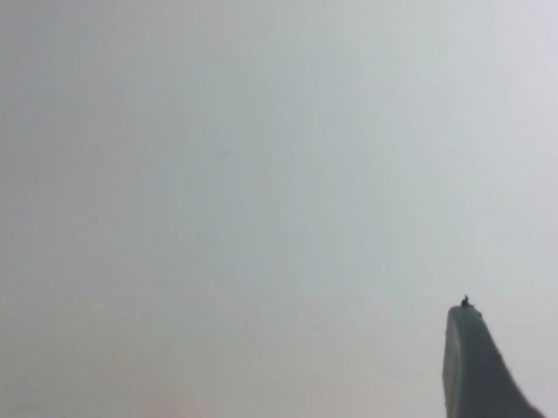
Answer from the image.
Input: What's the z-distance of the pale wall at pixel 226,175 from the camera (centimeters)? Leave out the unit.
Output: 43.1
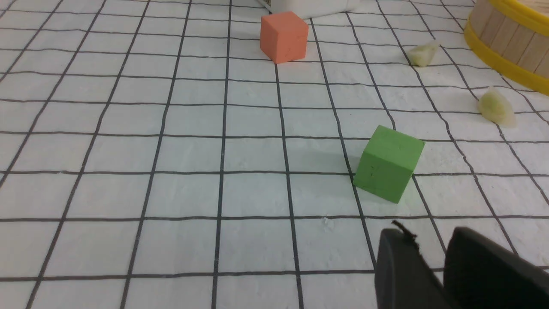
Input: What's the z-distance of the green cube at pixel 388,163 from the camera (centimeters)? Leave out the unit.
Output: 25.9
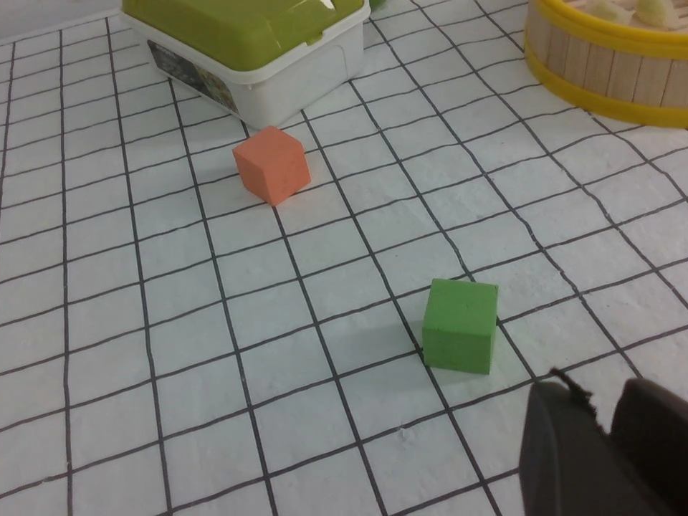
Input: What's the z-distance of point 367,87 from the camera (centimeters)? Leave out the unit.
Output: 54.4
